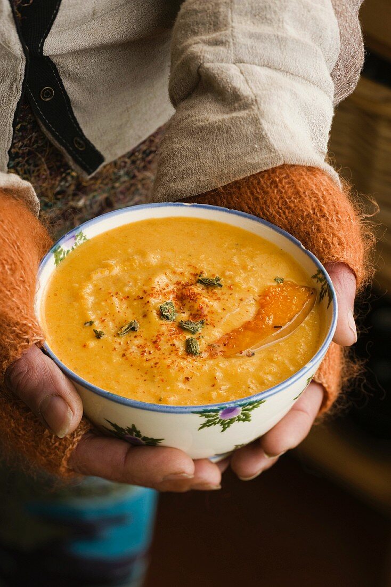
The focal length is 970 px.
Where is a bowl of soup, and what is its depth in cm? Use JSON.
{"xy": [185, 323], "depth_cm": 50.1}
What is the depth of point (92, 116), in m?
0.621
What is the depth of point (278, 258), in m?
0.543
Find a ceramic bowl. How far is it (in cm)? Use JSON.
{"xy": [193, 419], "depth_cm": 46.5}
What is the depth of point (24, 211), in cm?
53.4
